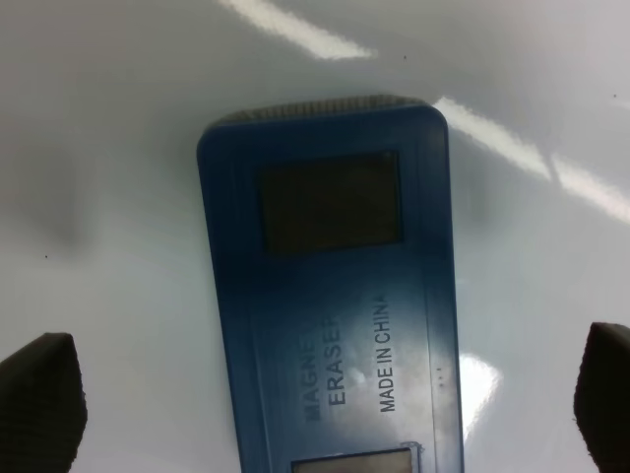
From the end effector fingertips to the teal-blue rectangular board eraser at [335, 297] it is 20 mm.
